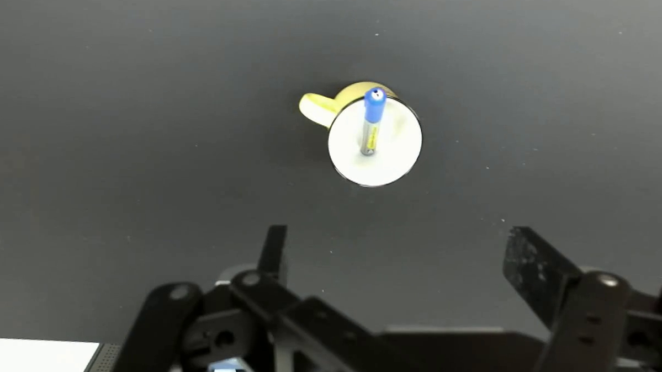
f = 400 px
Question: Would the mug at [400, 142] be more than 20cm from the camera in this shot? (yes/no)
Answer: Yes.

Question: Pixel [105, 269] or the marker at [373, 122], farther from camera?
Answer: Pixel [105, 269].

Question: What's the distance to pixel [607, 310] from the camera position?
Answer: Approx. 9.6cm.

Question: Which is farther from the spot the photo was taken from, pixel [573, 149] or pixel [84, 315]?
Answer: Pixel [84, 315].

